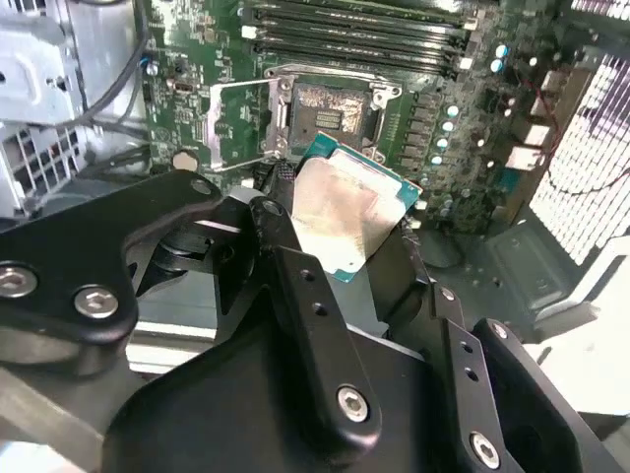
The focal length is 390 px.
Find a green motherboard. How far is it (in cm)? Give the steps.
Pixel: (416, 86)
Edge pixels: (147, 116), (515, 116)
Size in the image = 515 - 147 = 368 px
True size ≈ 28.7 cm
Distance from the camera = focal length * true size / size in the image = 390 * 28.7 / 368 = 30.4 cm
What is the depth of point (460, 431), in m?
0.067
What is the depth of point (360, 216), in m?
0.145
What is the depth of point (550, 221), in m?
0.277
